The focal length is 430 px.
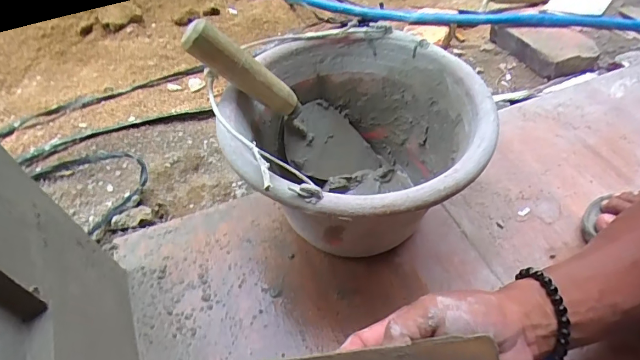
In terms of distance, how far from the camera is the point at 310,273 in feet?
1.494

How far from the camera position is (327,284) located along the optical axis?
0.446 meters

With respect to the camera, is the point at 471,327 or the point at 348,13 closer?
the point at 471,327

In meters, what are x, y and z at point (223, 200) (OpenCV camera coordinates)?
(-0.123, 0.026, 0.544)

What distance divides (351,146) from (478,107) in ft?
0.552

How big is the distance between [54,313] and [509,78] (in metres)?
0.691

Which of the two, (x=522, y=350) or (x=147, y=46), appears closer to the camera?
(x=522, y=350)

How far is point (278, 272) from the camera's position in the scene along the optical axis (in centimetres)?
45.7

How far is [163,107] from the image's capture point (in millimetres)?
636

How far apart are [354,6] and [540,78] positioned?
1.097 feet

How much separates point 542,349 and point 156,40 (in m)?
0.692

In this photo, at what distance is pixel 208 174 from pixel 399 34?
302mm

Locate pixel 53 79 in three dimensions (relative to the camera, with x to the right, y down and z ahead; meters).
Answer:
(-0.423, -0.160, 0.676)

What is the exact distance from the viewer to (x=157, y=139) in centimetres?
59.7

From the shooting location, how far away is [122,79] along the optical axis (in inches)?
25.81

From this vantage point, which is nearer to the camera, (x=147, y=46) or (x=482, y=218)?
(x=482, y=218)

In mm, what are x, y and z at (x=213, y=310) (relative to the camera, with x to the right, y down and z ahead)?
(-107, 132, 431)

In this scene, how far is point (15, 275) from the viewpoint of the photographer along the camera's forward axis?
257 mm

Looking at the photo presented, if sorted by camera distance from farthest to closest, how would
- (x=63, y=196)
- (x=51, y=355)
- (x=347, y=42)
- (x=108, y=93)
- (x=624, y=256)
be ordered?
(x=108, y=93)
(x=63, y=196)
(x=347, y=42)
(x=624, y=256)
(x=51, y=355)

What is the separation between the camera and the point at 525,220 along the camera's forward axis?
48.3 cm

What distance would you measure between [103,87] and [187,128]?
160 millimetres

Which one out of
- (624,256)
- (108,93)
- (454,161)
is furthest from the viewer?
(108,93)

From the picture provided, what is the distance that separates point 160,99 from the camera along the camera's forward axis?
0.643 meters
